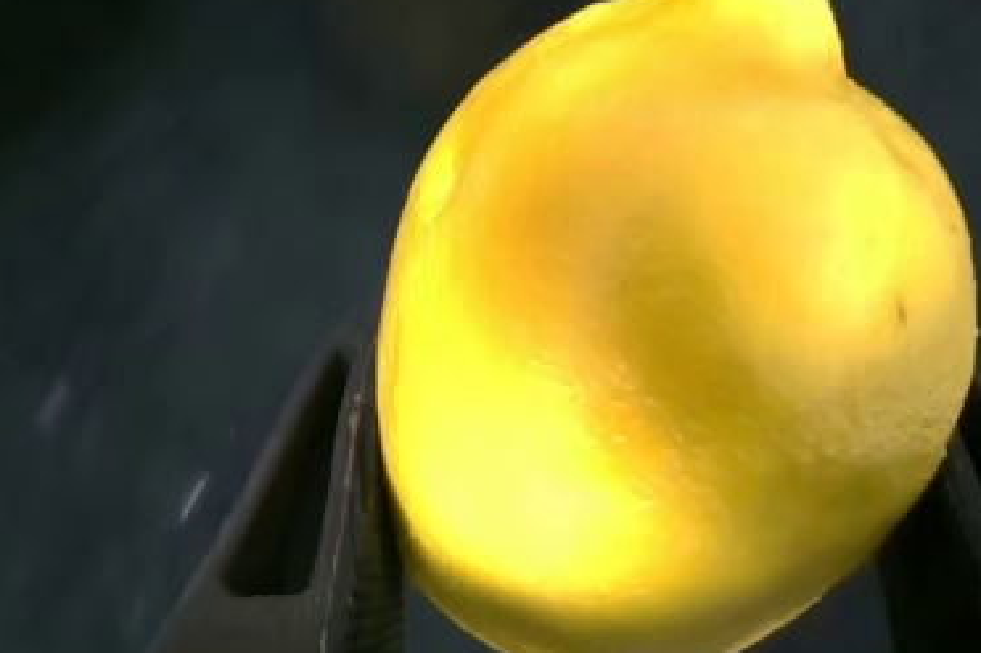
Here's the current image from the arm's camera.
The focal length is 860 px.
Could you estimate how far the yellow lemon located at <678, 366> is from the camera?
Approximately 6.6 centimeters.

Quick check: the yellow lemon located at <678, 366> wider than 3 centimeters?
Yep

